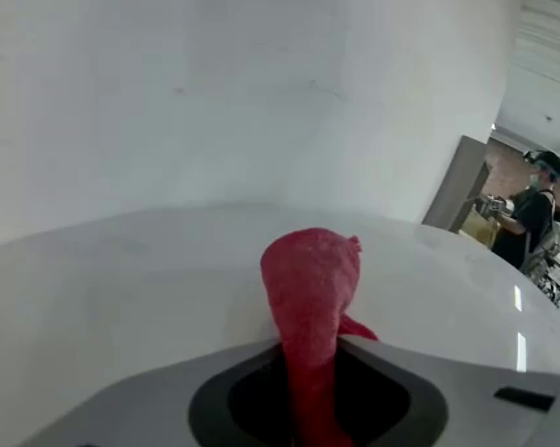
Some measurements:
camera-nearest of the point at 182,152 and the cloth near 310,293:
the cloth near 310,293
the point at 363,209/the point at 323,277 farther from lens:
the point at 363,209
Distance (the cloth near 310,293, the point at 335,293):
1.2 cm
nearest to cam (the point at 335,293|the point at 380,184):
the point at 335,293
